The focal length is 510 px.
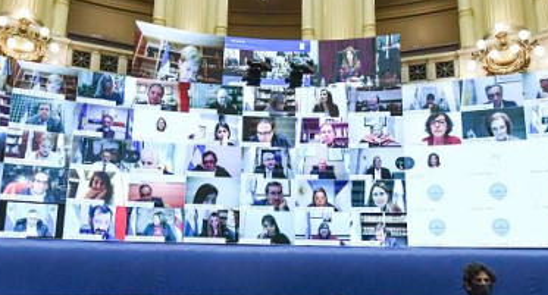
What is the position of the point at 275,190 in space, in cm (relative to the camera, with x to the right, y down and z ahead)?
(1, 63, 754)

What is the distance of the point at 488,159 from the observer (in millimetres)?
7039

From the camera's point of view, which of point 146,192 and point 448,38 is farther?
point 448,38

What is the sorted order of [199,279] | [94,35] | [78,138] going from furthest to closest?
[94,35]
[78,138]
[199,279]

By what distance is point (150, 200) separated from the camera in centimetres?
726

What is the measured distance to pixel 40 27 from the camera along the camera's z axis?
414 inches

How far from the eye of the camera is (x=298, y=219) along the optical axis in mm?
7450

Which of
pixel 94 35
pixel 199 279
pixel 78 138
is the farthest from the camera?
pixel 94 35

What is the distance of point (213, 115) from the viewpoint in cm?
771

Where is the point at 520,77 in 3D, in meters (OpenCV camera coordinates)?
(3.44, -0.99, 7.23)

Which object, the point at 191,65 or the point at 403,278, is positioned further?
the point at 191,65

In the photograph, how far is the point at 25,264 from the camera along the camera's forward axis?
532 centimetres

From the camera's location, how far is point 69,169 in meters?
7.08

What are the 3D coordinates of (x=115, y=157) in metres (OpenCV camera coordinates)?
(-2.29, 0.15, 7.31)

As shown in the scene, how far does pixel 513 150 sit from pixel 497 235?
1.16m

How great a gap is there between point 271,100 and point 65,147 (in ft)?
10.1

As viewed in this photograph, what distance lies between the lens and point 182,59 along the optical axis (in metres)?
8.29

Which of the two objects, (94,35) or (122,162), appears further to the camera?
(94,35)

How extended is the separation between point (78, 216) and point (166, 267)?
2073mm

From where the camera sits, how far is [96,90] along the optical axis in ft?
24.4

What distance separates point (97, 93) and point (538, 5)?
366 inches

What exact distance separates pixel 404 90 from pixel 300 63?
5.65 feet

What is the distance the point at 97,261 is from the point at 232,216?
2305 millimetres
